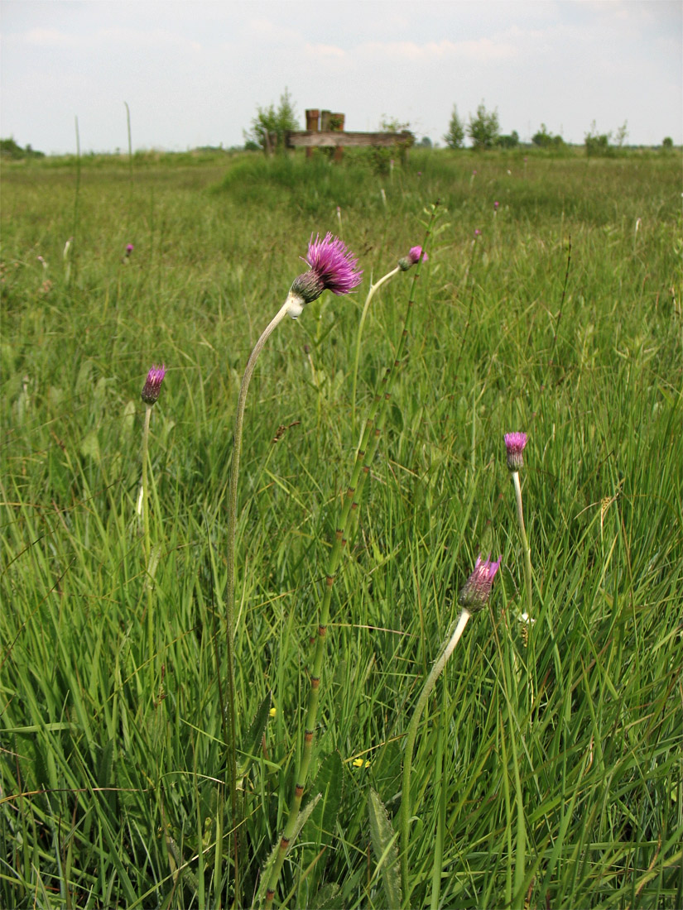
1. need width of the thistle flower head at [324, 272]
1.1 inches
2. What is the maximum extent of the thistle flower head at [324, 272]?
1.8 inches
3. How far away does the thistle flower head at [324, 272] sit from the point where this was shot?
17.2 inches
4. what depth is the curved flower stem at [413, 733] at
15.2 inches
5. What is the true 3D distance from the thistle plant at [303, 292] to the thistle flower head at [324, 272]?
0.8 inches
